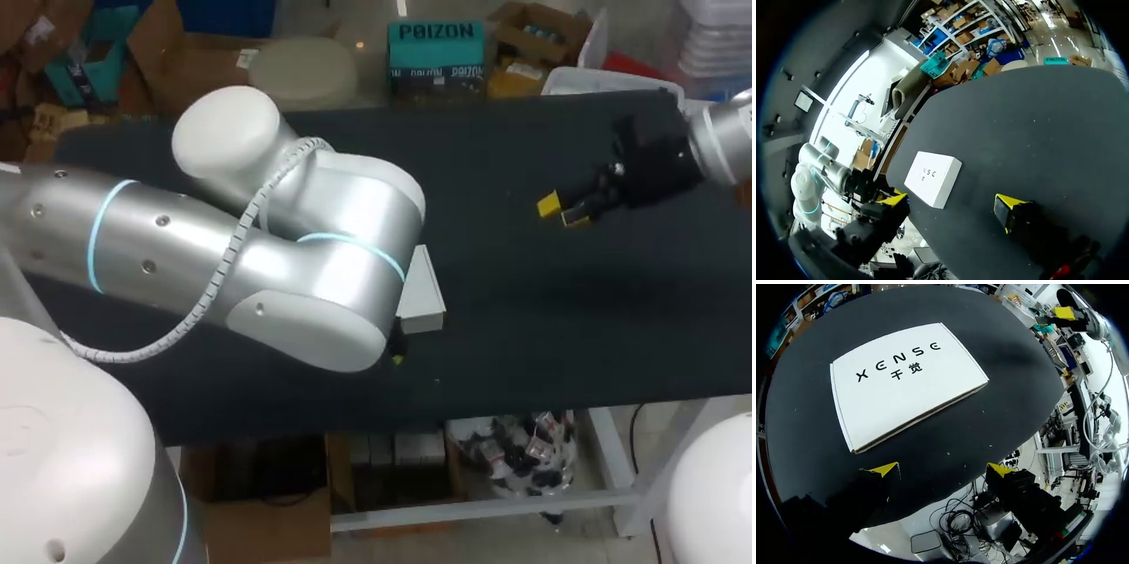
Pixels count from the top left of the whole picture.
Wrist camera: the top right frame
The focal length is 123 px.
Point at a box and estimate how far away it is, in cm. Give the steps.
Position in the image: (932, 178)
Endpoints: (921, 200), (941, 154)
Span in pixels = sqrt((941 - 921)**2 + (200 - 154)**2) = 50 px
Actual span ~ 14.8 cm
Depth = focal length * actual span / span in pixels = 123 * 14.8 / 50 = 36.4 cm
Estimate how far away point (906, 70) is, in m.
2.55
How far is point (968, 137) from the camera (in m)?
0.38
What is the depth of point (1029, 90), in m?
0.29
